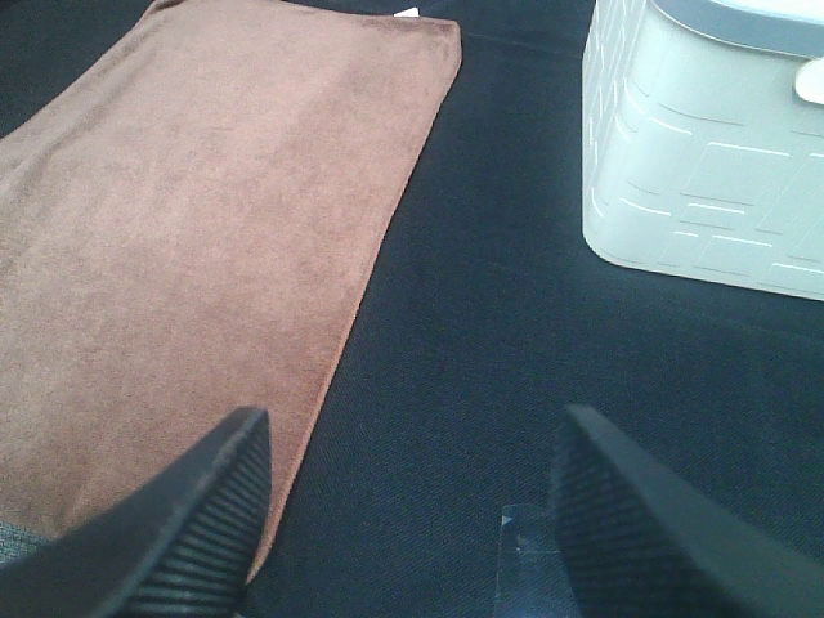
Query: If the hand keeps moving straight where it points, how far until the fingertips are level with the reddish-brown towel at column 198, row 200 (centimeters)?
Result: ~39.9 centimetres.
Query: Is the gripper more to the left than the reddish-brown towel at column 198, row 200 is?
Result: No.
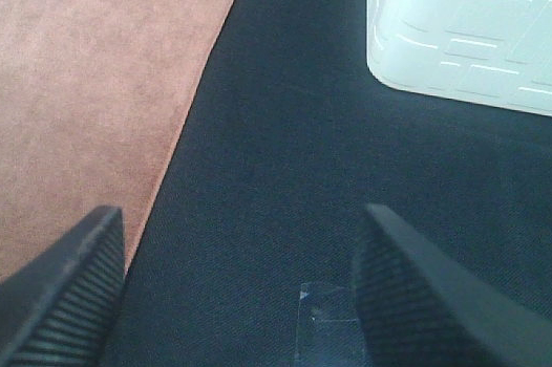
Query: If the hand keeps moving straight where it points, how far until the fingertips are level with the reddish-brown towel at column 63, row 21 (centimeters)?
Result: ~41.4 centimetres.
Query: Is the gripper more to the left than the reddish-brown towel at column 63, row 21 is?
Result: No.
